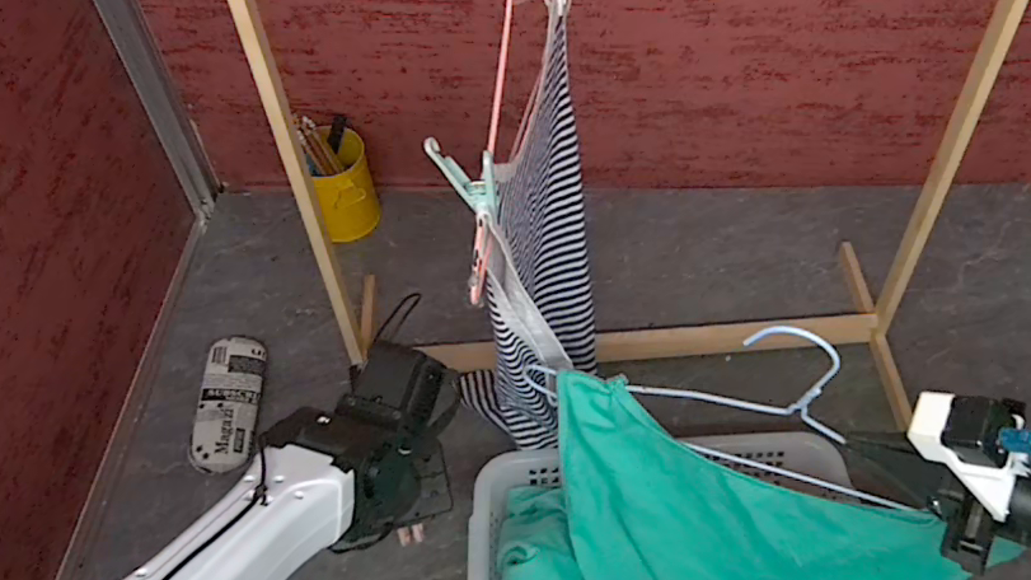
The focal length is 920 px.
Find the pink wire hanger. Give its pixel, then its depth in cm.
(477, 267), 59.2 cm
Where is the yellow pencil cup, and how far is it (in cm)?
(350, 213), 113.3 cm
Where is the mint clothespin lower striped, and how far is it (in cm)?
(482, 195), 60.7 cm
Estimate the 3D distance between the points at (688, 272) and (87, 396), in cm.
69.9
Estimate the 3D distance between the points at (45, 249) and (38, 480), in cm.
22.7
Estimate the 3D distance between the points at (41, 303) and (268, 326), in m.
0.24
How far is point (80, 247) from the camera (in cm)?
98.2
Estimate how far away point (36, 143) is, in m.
0.91
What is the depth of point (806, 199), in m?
1.23
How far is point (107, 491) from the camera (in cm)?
101.2
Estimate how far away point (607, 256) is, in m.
1.18
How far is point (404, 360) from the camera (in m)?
0.70
